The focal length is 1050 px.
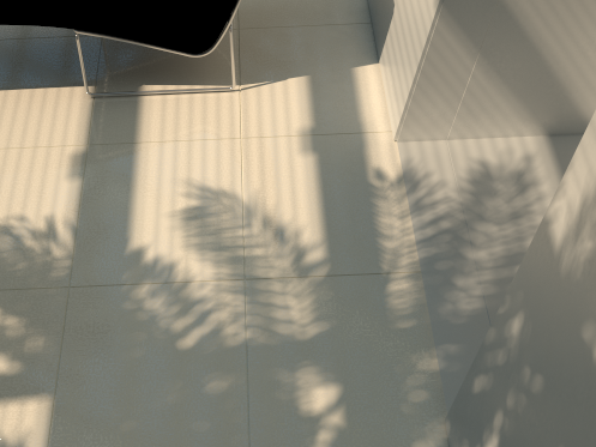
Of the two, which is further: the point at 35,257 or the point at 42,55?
the point at 42,55

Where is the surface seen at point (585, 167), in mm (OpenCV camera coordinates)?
(882, -162, 3365)

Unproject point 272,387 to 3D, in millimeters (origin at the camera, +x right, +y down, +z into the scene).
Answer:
(-105, 682, 4391)

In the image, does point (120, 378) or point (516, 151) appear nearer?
point (120, 378)

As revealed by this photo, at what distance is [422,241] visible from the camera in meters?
5.14

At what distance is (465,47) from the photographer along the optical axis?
547cm

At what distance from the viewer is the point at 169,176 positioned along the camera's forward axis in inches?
219

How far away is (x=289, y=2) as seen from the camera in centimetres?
696

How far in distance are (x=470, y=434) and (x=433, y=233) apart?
1470mm

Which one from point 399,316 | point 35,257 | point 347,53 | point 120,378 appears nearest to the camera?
point 120,378

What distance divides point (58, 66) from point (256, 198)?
1.74 metres

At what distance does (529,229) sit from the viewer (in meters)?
5.20

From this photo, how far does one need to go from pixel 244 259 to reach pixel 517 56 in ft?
5.60

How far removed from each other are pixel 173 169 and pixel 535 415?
2.80m

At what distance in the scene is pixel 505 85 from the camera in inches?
221

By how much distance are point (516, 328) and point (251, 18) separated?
3.67 m

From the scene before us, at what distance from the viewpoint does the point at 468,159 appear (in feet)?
18.5

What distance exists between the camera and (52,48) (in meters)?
6.58

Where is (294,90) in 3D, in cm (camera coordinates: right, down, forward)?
(-2, -72, 619)

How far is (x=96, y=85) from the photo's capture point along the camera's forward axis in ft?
20.5

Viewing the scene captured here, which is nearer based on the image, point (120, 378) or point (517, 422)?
point (517, 422)

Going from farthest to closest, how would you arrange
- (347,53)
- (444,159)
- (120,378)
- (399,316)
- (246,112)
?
(347,53), (246,112), (444,159), (399,316), (120,378)

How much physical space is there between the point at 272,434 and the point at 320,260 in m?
1.10
